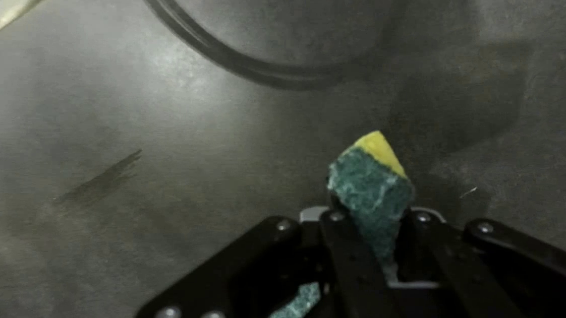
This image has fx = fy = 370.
Guess how far the sponge at x=373, y=190 is from the lens. Answer in a sentence.
Seen from the camera, the sponge at x=373, y=190 lies at a depth of 5.2 inches.
Estimate depth: the spot at pixel x=107, y=89. Answer in a sentence.
The spot at pixel x=107, y=89 appears at a camera distance of 8.7 inches.
Estimate the camera's range to the spot at pixel x=473, y=35. Answer in a sentence.
The range from the camera to the spot at pixel x=473, y=35 is 6.6 inches.
